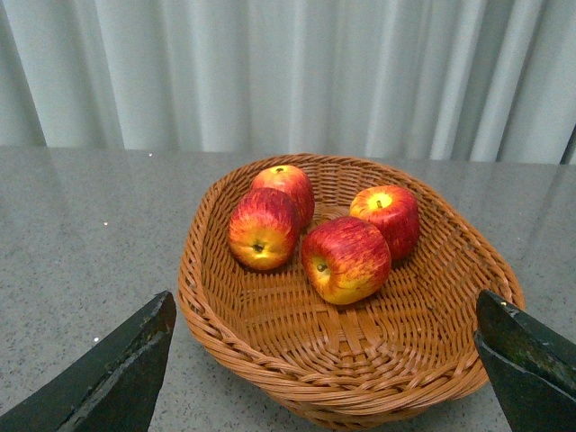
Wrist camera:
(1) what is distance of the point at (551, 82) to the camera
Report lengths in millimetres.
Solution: roughly 588 millimetres
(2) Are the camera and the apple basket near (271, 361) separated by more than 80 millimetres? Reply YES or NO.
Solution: YES
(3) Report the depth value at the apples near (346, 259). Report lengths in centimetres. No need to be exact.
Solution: roughly 26 centimetres
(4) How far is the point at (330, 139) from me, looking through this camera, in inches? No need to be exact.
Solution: roughly 27 inches
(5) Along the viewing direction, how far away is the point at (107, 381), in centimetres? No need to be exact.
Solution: roughly 7 centimetres
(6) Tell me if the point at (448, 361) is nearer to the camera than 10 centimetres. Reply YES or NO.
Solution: NO
